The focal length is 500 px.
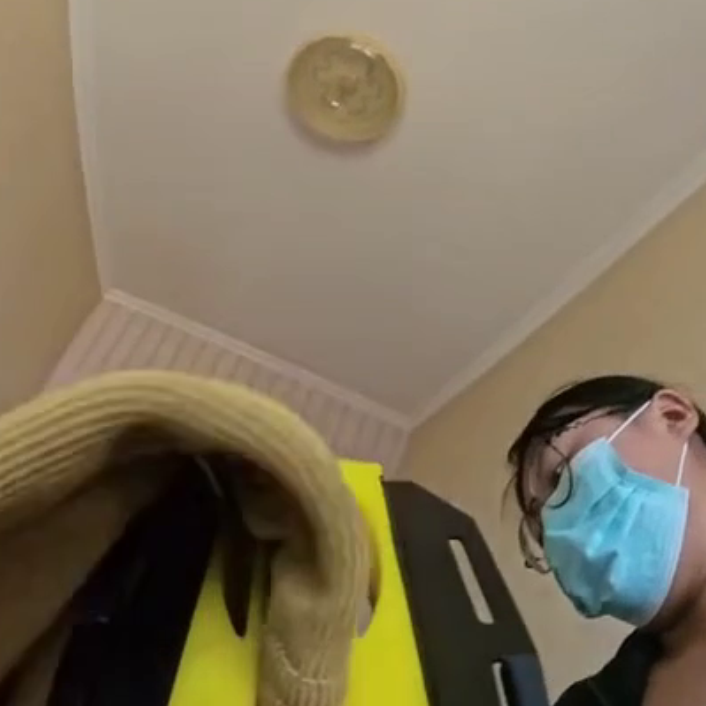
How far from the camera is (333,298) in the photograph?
245.4cm

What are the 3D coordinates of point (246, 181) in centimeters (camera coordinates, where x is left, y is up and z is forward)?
(41.2, 70.8, 197.6)

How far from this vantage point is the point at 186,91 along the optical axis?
1658 mm

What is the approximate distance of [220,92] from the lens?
5.421 ft

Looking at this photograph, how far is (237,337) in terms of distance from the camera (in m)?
2.955

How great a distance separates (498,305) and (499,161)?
72.1 cm

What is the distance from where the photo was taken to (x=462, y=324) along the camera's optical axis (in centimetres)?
238.2

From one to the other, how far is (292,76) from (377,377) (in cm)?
176.7

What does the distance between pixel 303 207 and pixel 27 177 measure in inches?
42.64

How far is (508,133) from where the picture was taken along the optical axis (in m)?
1.596

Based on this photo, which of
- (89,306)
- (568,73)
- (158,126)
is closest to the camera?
(568,73)

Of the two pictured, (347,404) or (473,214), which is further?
(347,404)

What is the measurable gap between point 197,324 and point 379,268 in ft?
4.191

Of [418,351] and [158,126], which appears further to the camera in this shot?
[418,351]

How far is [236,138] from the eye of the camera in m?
1.811

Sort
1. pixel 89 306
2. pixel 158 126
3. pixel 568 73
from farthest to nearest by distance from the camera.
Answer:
pixel 89 306, pixel 158 126, pixel 568 73

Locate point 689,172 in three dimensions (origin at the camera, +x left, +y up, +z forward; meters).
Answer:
(-1.184, 0.698, 1.542)

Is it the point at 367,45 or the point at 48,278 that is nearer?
the point at 367,45

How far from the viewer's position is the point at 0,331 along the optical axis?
181.2 centimetres

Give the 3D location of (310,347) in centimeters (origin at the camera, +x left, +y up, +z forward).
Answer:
(24.0, 3.4, 287.3)

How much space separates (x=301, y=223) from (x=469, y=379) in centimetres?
124.2

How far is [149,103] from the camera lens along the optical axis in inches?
67.55

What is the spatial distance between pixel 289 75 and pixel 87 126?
894mm
